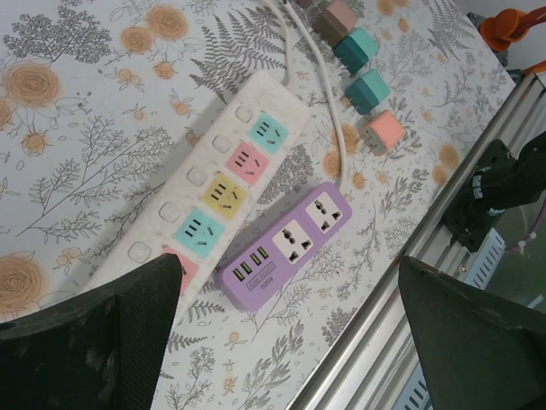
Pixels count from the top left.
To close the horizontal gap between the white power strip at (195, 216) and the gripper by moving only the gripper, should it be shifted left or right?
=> left
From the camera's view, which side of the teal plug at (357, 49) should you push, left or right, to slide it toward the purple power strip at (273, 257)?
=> right
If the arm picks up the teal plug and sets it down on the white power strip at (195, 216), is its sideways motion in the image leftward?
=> yes
